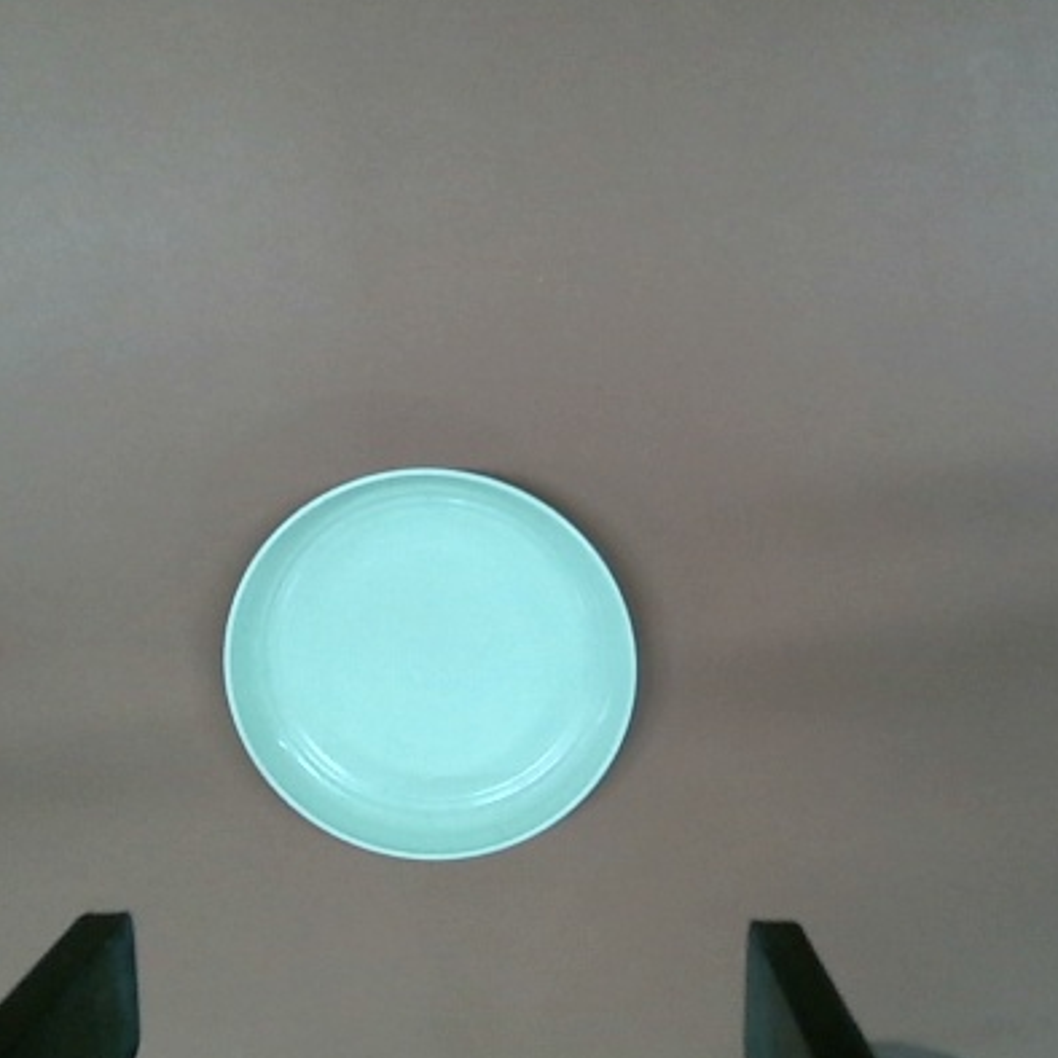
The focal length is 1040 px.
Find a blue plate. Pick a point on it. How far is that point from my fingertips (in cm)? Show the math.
Where the fingertips would meet: pixel (451, 943), depth ≈ 16.4 cm
Blue plate: pixel (433, 656), depth ≈ 52.2 cm
Ahead = object depth − fingertip depth = 52.2 − 16.4 = 35.8 cm
Right of the fingertips ≈ -3.2 cm
Down from the fingertips ≈ -1.4 cm
Straight-line distance = √(ahead² + right² + down²) = √(35.8² + (-3.2)² + (-1.4)²) = 36.0 cm
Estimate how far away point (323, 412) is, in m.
0.50
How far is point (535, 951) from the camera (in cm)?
56.5
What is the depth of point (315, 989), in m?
0.57
